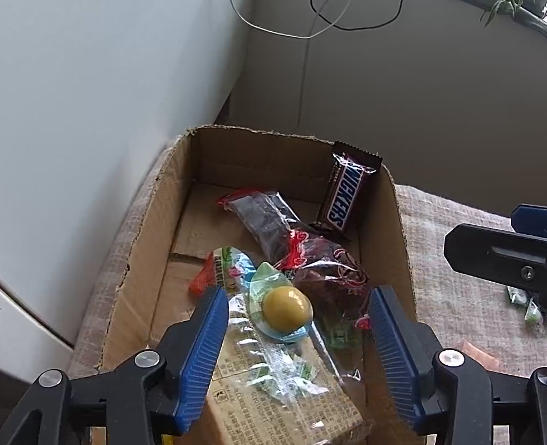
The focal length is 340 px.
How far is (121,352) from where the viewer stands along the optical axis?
6.77 inches

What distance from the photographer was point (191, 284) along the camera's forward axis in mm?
245

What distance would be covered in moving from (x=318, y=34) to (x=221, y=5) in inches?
9.93

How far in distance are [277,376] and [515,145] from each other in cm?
78.6

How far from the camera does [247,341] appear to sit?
18.6 centimetres

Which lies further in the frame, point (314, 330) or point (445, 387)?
point (314, 330)

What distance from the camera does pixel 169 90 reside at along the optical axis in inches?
12.45

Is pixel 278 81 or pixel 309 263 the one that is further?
pixel 278 81

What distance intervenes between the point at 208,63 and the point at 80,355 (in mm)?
374

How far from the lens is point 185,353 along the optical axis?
8.0 cm

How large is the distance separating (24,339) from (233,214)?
19.1cm

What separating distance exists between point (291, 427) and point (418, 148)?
2.294 ft

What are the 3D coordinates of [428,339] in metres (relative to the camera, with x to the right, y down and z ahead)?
(0.038, 0.030, 0.076)

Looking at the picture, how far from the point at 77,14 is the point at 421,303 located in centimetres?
32.3

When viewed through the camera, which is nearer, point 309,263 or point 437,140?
point 309,263

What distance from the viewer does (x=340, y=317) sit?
0.225 m

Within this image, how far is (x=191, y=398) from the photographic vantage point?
71 millimetres

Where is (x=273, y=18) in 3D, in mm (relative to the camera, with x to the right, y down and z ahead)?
(-5, -383, 565)

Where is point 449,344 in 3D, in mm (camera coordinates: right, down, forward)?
(145, 104, 247)

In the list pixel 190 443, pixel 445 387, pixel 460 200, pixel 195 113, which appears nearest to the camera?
pixel 445 387

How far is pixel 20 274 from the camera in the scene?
151 millimetres

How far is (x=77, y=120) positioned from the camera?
181 mm

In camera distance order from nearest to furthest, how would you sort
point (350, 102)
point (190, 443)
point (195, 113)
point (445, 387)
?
point (445, 387) < point (190, 443) < point (195, 113) < point (350, 102)
